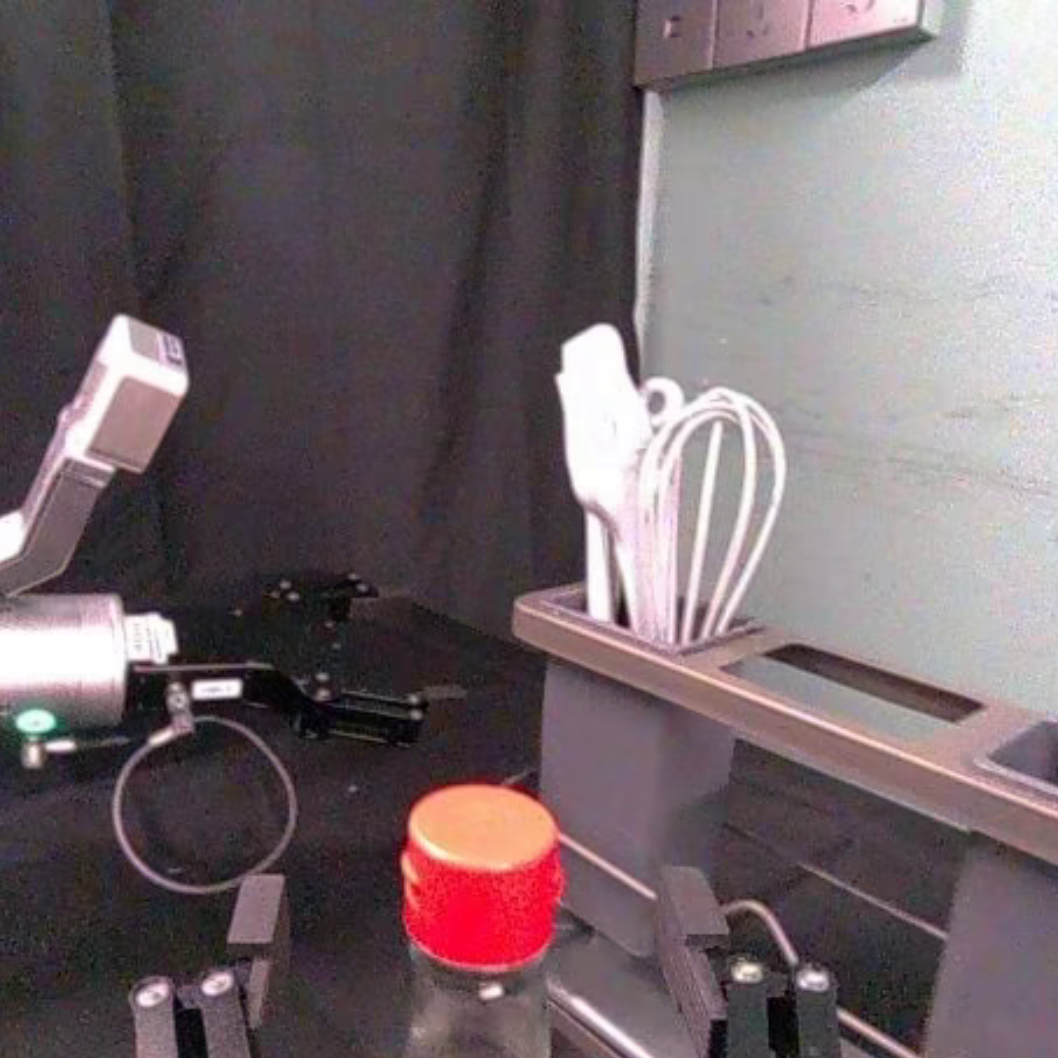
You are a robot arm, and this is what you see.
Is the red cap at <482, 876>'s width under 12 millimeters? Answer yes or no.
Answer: No.
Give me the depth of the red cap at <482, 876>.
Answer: It's 165 millimeters away.
